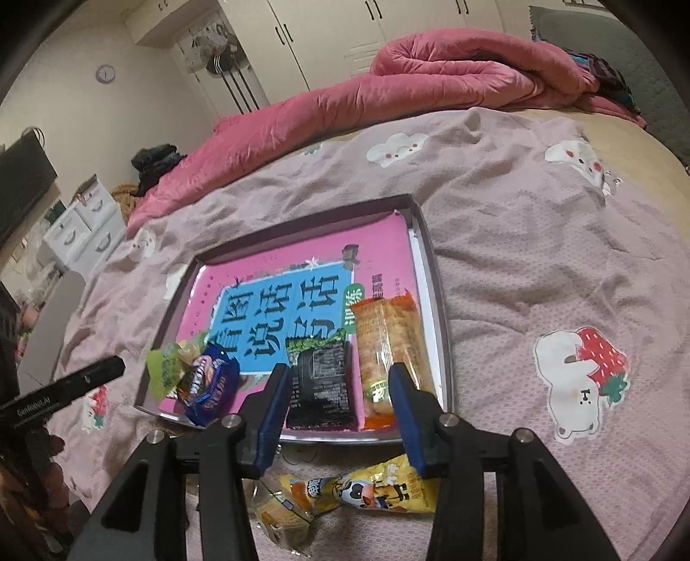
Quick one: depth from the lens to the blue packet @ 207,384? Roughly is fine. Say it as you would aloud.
One hundred ninety-five millimetres.
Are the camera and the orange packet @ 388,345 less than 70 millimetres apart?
No.
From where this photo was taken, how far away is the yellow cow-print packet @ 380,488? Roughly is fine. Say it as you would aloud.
One hundred ten millimetres.
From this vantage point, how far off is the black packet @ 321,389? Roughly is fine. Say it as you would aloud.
One hundred sixty-seven millimetres.
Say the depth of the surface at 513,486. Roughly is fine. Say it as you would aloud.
Forty-eight millimetres.
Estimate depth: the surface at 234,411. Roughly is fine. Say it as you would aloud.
Two hundred millimetres.
